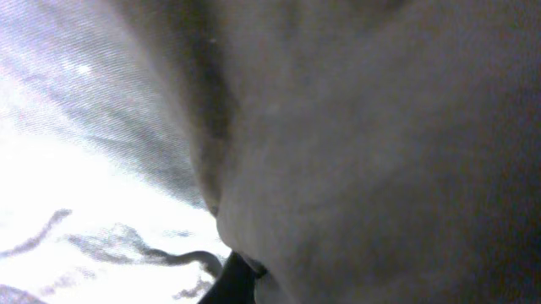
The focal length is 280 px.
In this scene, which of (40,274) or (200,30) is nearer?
(200,30)

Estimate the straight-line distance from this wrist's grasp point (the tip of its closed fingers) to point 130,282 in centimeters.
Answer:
6.5

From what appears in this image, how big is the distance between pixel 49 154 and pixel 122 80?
38 millimetres

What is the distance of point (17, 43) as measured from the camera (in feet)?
0.223

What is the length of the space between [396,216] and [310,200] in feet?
0.071

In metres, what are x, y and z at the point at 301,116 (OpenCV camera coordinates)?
(0.009, -0.009, 0.072)

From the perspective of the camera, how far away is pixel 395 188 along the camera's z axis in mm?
67

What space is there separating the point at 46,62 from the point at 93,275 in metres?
0.089

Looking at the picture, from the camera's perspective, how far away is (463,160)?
0.207ft

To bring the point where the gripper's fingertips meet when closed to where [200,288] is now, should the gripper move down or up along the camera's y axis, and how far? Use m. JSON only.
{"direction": "down", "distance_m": 0.022}

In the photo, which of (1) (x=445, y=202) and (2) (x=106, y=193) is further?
(2) (x=106, y=193)

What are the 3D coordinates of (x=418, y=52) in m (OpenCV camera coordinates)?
(0.034, -0.022, 0.061)

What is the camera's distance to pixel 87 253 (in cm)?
10.8

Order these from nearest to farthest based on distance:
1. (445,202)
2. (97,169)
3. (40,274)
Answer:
(445,202) < (97,169) < (40,274)

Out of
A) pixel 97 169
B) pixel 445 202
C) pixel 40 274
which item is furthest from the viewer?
pixel 40 274

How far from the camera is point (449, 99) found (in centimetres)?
6.2

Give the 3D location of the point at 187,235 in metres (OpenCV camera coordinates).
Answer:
(-0.030, 0.031, 0.100)

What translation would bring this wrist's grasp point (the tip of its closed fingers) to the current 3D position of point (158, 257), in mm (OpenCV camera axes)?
(-42, 6, 11)

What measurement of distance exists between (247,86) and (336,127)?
2.6 cm

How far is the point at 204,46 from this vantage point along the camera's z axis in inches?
2.68

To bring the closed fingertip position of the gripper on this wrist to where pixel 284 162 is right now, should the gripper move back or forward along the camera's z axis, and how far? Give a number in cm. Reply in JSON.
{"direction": "back", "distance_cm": 1.8}

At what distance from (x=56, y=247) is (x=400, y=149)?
0.425 feet

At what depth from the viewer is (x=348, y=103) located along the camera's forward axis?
0.224 ft

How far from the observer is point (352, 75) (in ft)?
0.217

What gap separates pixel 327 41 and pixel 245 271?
5.9 centimetres

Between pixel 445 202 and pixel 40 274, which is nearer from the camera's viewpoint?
pixel 445 202

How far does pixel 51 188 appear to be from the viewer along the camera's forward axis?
93 mm
